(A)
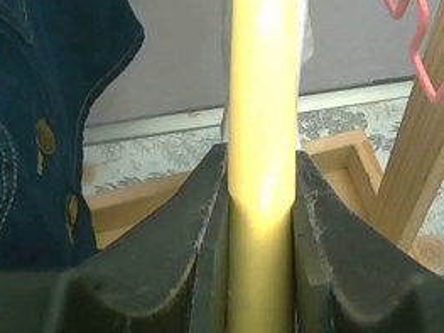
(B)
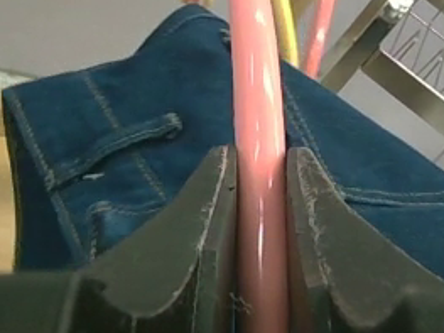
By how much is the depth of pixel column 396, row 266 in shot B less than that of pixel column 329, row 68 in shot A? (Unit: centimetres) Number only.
66
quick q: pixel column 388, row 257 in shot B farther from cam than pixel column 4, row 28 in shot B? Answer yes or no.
no
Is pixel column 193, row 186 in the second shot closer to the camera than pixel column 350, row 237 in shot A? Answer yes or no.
no
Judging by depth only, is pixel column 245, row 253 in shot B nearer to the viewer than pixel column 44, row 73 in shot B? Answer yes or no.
yes
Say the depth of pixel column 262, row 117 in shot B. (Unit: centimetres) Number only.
14
